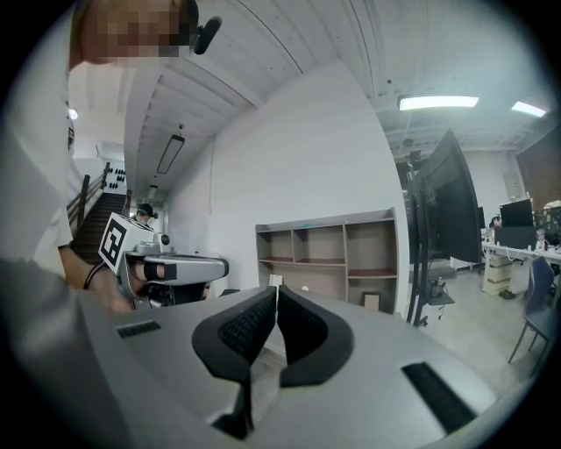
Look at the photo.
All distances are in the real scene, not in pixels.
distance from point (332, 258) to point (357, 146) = 30 inches
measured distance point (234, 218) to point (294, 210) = 28 inches
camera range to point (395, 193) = 24 inches
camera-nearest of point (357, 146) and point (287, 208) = point (357, 146)
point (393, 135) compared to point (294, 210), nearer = point (294, 210)
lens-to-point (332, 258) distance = 32 inches
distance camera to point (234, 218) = 54 inches
